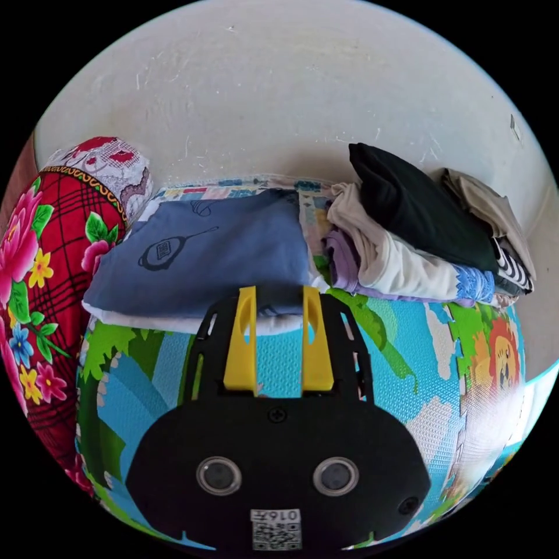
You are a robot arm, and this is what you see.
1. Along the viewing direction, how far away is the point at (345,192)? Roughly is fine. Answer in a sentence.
The point at (345,192) is at a depth of 30 centimetres.
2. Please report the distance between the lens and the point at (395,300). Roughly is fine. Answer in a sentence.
The picture puts the point at (395,300) at a depth of 27 centimetres.
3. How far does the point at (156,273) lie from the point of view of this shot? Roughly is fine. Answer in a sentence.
The distance from the camera to the point at (156,273) is 24 centimetres.
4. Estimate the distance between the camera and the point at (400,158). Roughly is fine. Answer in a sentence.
The camera's distance to the point at (400,158) comes out to 29 centimetres.
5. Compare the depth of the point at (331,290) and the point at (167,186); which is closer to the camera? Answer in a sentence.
Depth-wise, of the point at (331,290) and the point at (167,186), the nearer is the point at (331,290).
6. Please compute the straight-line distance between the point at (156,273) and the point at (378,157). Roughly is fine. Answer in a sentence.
The 3D distance between the point at (156,273) and the point at (378,157) comes to 50 centimetres.
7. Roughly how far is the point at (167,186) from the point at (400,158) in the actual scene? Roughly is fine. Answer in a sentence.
Between the point at (167,186) and the point at (400,158), the distance is 77 centimetres.
